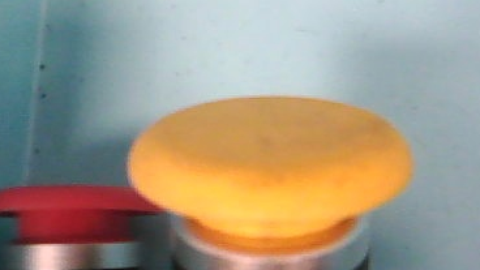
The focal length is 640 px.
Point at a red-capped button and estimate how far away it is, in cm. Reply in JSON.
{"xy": [55, 214], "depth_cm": 13.3}
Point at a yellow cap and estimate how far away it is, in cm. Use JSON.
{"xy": [270, 168], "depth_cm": 9.5}
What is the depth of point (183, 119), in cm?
11.5
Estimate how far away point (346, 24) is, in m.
0.175
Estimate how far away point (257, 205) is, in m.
0.091
